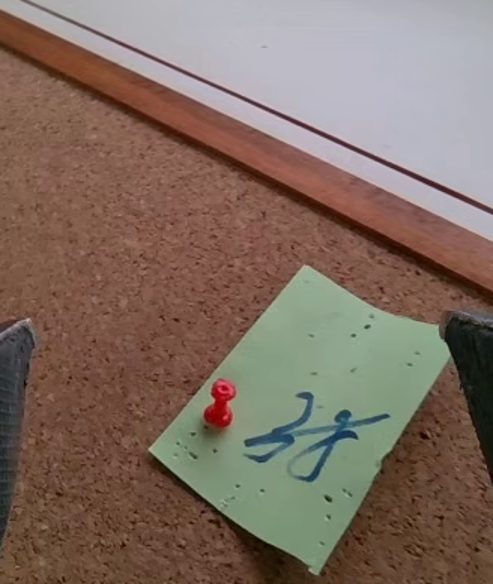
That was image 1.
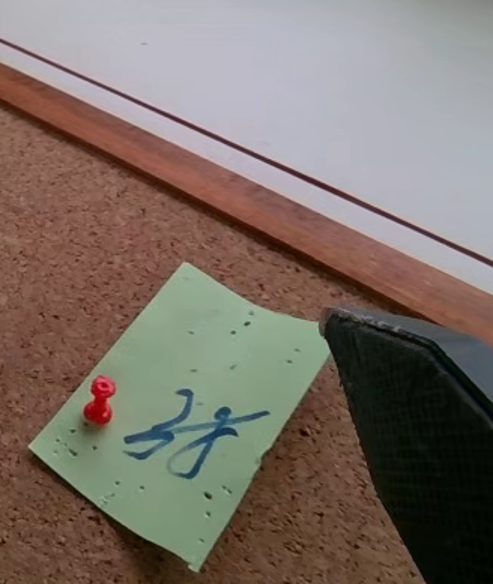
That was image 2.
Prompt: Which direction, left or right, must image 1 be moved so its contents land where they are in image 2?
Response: left

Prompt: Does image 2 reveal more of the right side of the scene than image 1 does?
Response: yes

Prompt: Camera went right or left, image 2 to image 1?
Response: left

